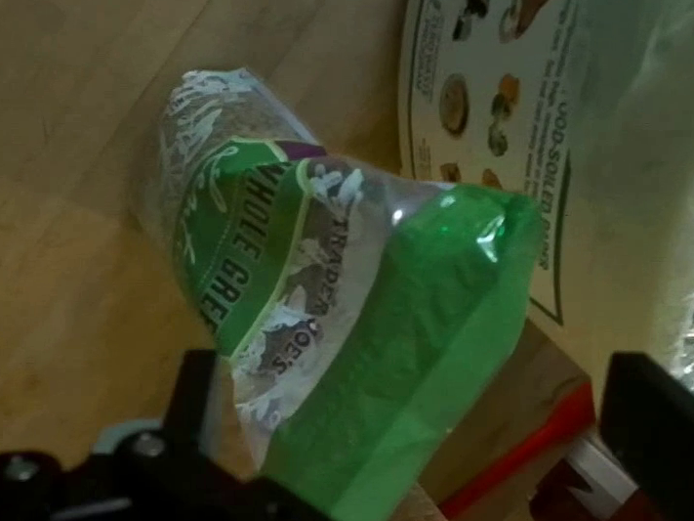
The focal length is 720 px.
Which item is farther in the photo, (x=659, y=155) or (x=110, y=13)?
(x=110, y=13)

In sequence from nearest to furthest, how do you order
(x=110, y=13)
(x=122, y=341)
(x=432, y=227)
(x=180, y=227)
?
(x=432, y=227) → (x=180, y=227) → (x=110, y=13) → (x=122, y=341)

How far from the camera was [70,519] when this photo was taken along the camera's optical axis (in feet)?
0.340

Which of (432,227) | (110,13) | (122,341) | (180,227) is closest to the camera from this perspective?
(432,227)

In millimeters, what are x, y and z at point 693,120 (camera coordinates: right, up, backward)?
(95, 38, -212)

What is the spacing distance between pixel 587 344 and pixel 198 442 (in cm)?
20.5

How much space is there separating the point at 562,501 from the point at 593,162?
0.373m

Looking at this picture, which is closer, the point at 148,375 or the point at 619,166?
the point at 619,166

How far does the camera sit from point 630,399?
153 mm

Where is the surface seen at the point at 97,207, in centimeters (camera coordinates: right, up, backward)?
(-12.4, 2.6, -34.7)

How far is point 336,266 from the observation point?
22.5cm

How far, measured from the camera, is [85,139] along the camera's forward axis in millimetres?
329

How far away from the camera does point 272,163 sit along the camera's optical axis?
248 millimetres

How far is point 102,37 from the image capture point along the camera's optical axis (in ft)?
1.027

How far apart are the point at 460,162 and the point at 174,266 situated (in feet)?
0.472

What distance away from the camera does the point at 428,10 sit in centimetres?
35.3

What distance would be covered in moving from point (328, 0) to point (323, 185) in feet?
0.554

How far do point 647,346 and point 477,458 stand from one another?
0.383 metres

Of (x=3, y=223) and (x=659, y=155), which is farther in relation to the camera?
(x=3, y=223)

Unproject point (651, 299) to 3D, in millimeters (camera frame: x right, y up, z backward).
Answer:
(96, -13, -239)

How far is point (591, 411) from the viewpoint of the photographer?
0.645 meters

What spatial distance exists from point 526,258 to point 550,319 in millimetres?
130

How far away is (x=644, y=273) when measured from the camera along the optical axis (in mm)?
236
